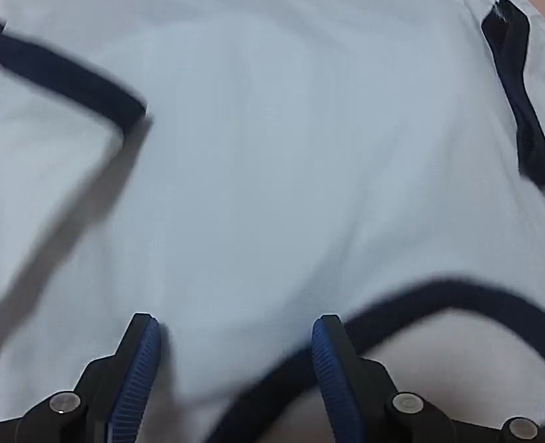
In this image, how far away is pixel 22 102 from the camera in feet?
0.413

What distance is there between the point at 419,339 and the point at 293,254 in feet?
0.156

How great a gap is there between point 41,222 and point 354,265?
97 mm

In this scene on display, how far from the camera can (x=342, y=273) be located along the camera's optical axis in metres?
0.126

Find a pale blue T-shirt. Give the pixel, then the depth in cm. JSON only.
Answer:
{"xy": [273, 83], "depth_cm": 15.1}

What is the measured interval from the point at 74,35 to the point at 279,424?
182 millimetres

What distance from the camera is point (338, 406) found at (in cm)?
8.5

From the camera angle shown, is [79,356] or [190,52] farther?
[190,52]

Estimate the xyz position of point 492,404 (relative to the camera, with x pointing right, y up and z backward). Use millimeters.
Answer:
(73, -59, -111)

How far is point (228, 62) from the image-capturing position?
0.155 metres

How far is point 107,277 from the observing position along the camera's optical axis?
0.118m

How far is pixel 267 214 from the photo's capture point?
0.131m

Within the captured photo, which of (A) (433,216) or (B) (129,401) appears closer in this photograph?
(B) (129,401)

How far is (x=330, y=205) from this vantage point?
13.3 centimetres

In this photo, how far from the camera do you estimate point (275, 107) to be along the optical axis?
147 millimetres

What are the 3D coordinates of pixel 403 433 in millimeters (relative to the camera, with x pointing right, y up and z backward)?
(25, -39, -67)

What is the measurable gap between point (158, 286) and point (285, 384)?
1.86 inches
